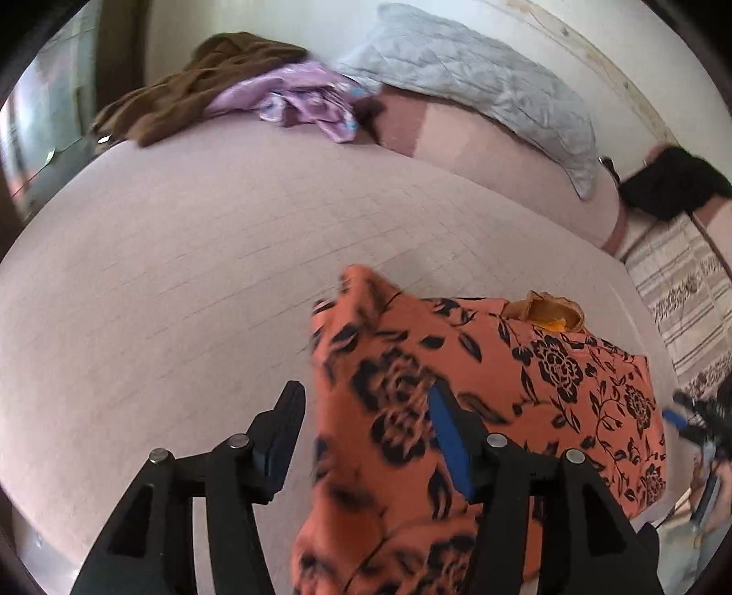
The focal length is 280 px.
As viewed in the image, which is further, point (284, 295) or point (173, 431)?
point (284, 295)

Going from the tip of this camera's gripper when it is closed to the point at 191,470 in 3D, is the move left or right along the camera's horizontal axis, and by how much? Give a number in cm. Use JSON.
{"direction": "left", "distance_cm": 5.4}

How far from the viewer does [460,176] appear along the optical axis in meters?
0.520

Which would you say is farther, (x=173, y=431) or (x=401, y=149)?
(x=401, y=149)

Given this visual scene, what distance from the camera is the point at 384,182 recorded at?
380 mm

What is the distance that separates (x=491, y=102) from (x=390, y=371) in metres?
0.541

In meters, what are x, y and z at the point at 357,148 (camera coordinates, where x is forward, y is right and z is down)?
(0.430, -0.014, -0.283)

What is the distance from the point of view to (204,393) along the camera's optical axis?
0.486ft

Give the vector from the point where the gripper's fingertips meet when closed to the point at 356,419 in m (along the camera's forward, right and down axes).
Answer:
(0.013, -0.004, 0.023)

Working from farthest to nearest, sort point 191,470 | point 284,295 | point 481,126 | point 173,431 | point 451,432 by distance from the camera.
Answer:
point 481,126, point 284,295, point 173,431, point 451,432, point 191,470

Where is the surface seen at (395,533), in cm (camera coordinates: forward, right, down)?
(10.8, 1.5, 11.1)

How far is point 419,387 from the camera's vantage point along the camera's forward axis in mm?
164

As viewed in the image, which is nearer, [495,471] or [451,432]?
[495,471]

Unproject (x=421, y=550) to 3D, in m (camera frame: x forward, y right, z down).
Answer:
(0.101, 0.028, 0.119)

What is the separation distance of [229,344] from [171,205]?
0.194 m

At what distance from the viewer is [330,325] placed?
0.586 ft

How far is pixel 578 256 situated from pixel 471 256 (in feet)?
1.253

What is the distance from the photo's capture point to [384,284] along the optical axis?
203 millimetres

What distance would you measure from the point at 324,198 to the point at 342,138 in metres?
0.186

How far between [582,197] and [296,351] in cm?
70.5

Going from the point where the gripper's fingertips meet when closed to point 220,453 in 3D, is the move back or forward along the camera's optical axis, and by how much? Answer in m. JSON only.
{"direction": "back", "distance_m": 0.062}

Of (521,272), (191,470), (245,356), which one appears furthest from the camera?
(521,272)

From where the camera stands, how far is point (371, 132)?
0.497 meters

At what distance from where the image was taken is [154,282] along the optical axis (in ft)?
0.593

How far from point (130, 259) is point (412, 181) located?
40.3cm

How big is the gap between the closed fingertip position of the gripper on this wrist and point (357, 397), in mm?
25

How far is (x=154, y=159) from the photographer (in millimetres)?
287
